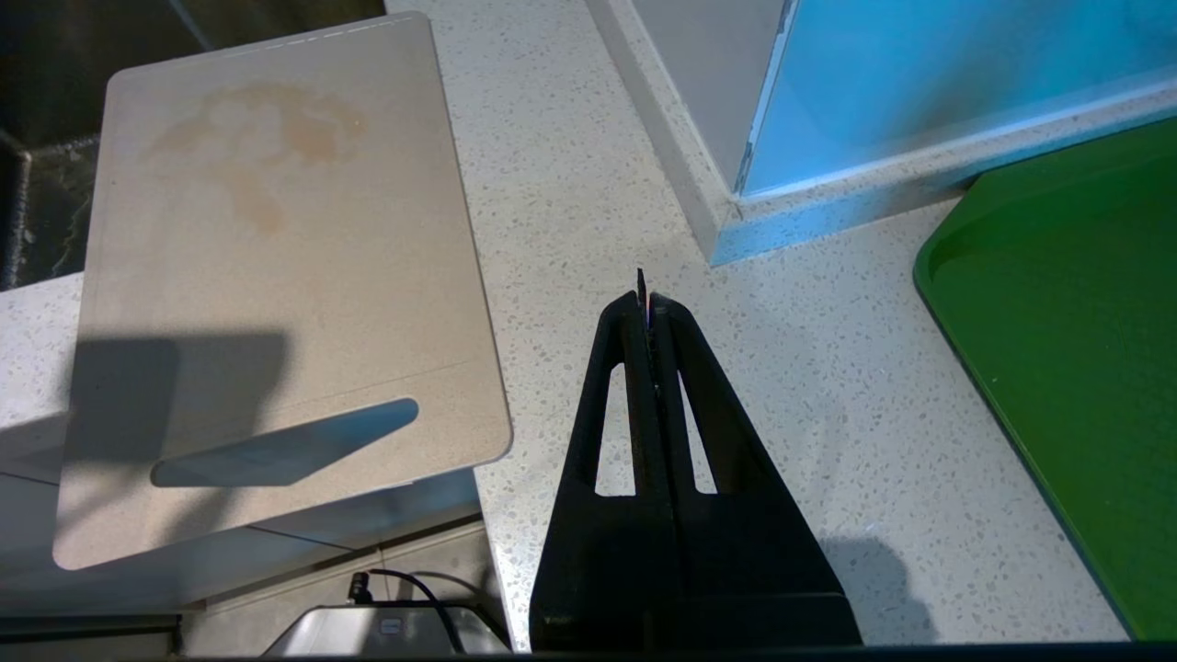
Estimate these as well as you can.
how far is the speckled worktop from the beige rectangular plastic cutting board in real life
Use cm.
21.6

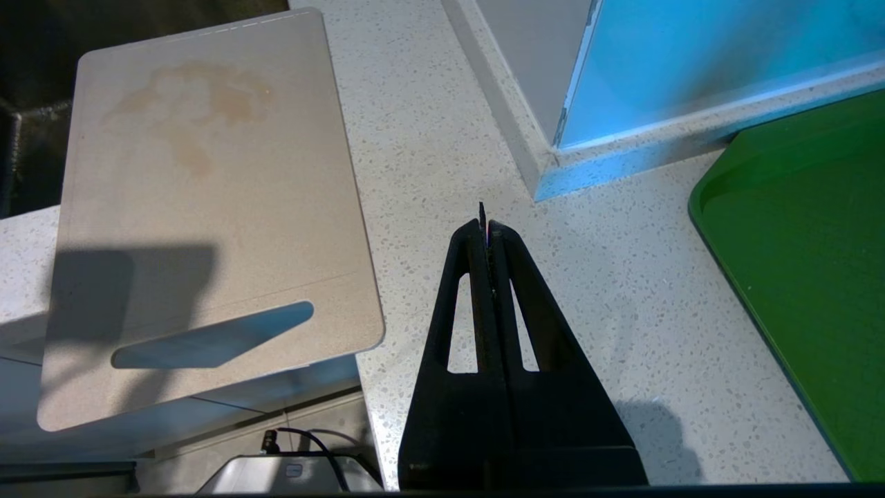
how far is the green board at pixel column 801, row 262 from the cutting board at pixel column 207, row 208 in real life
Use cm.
49.0

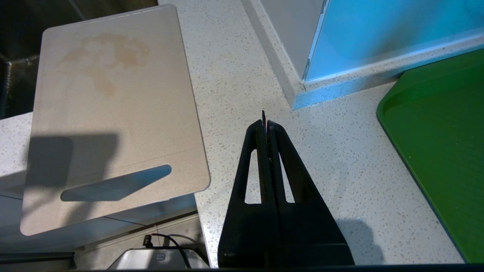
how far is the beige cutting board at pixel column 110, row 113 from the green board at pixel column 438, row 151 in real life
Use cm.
49.3

